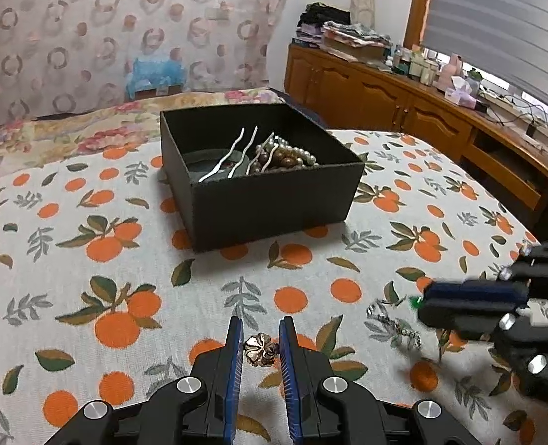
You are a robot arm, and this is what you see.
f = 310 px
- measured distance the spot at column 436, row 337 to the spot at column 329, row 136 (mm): 176
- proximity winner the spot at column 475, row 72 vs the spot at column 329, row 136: spot at column 329, row 136
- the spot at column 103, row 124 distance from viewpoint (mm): 1051
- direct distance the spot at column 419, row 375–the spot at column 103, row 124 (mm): 1285
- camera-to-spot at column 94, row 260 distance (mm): 181
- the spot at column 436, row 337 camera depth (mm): 173
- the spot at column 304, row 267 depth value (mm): 205
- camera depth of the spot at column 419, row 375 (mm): 151
